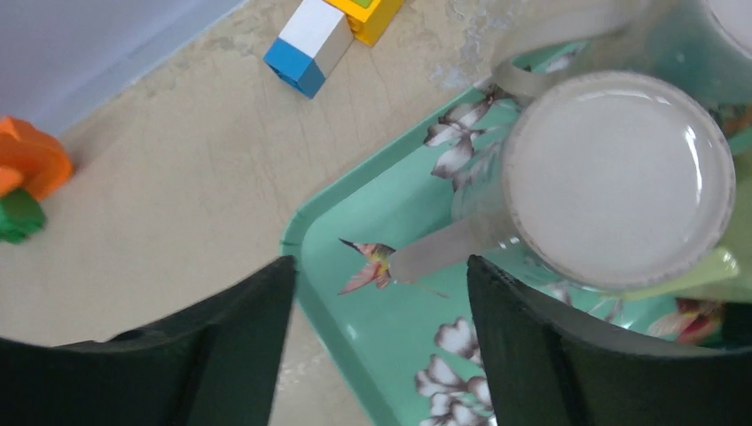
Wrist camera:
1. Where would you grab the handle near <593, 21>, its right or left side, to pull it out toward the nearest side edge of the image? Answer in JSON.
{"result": "right"}
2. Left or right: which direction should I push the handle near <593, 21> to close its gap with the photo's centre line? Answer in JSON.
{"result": "left"}
